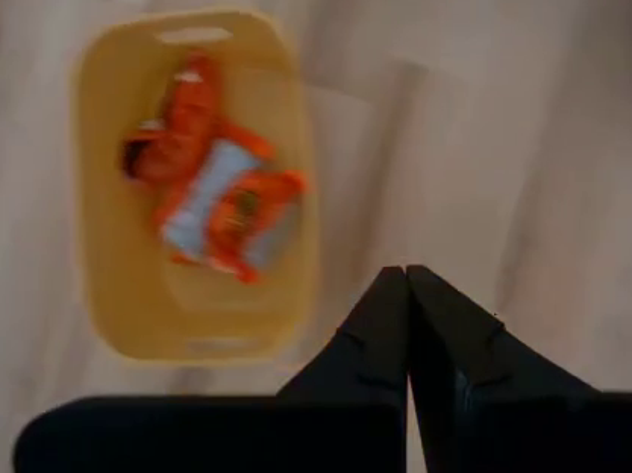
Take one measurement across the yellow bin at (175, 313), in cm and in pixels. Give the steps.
True size ≈ 15.5 cm
Edges: (180, 14), (209, 363)
Size in pixels = sqrt((209 - 180)^2 + (363 - 14)^2) = 350 px
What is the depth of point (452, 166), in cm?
25.9
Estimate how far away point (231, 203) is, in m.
0.241
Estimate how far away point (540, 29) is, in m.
0.253
